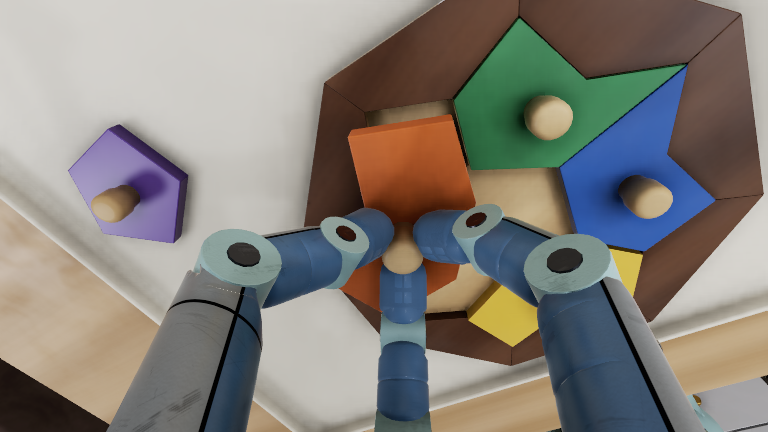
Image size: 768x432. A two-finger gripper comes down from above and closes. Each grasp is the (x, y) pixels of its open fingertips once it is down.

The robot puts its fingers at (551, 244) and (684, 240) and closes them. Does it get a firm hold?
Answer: No

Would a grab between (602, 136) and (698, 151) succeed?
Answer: No

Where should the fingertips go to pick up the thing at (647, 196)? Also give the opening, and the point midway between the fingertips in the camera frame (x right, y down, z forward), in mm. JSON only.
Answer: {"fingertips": [[599, 219], [673, 155]], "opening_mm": 37, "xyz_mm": [109, -12, 155]}

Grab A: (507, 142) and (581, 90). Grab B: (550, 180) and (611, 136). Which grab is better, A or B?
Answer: A

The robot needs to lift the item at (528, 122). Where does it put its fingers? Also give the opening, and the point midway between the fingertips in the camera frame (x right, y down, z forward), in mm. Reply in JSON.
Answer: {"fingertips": [[507, 150], [575, 70]], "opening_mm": 37, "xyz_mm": [62, -41, 141]}

